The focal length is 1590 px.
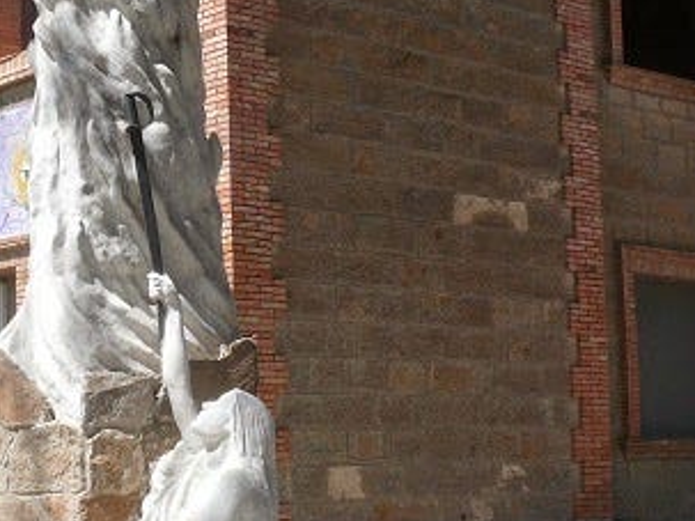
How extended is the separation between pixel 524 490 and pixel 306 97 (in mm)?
3870

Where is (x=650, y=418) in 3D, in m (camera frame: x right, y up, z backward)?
(2.86, -1.51, -15.48)

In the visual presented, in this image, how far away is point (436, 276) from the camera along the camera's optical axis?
42.6 feet

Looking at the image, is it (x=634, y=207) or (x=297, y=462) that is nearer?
(x=297, y=462)

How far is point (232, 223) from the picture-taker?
11515 millimetres

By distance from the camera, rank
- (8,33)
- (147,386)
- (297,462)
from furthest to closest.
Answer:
1. (8,33)
2. (297,462)
3. (147,386)

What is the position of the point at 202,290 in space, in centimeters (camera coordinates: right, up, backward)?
(-57, -12, -625)

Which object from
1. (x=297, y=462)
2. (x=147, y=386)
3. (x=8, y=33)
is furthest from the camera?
(x=8, y=33)

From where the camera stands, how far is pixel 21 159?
44.2ft

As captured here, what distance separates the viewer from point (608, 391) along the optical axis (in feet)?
47.9

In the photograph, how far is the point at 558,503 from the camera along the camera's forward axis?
1382cm

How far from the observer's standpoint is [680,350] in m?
16.0

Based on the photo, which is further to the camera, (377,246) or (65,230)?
(377,246)

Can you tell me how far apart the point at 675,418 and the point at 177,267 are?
1045 centimetres

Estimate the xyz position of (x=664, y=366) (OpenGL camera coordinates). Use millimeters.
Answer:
(3040, -1028, -15776)

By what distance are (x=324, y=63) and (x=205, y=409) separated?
8.59 m

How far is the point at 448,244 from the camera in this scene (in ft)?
43.0

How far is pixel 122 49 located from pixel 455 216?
6.97 m

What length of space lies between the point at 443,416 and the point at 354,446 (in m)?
1.02

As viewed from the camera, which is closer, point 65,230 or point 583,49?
point 65,230

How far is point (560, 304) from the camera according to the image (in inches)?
554

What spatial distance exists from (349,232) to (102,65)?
5.91 meters

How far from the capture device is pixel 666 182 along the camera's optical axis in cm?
1586
